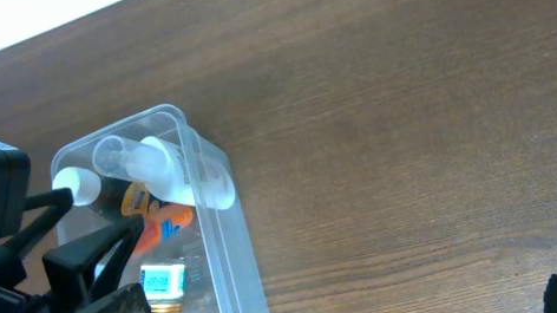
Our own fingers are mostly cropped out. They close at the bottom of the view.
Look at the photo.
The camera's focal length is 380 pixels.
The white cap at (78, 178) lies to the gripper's left.
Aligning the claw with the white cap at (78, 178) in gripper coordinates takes 20.5 cm to the left and 6.7 cm down.
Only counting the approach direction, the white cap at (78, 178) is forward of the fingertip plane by 20.2 cm.
